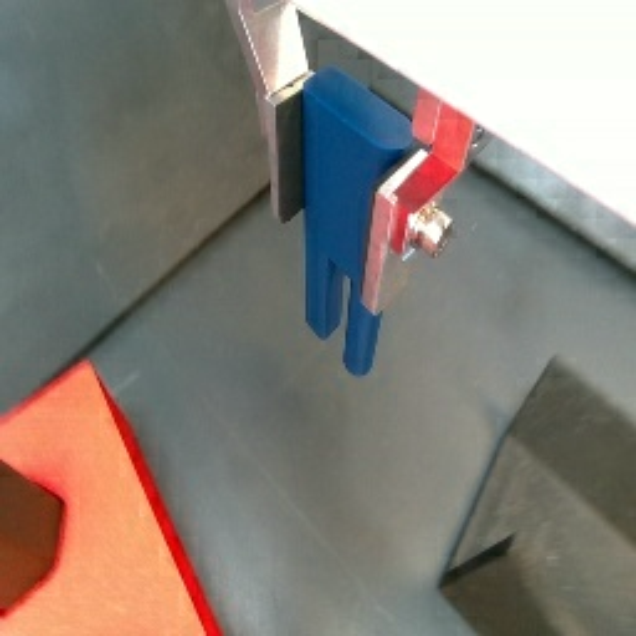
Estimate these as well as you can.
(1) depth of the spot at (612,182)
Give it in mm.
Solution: 64 mm.
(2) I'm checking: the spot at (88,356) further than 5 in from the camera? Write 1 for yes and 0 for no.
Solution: 1
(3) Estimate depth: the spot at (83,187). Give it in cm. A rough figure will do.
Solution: Approximately 22 cm.
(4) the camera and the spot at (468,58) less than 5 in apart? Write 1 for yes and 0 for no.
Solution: 1
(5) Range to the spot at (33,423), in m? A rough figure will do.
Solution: It's roughly 0.16 m from the lens.
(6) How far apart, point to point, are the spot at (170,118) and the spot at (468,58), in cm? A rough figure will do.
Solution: About 22 cm, straight-line.
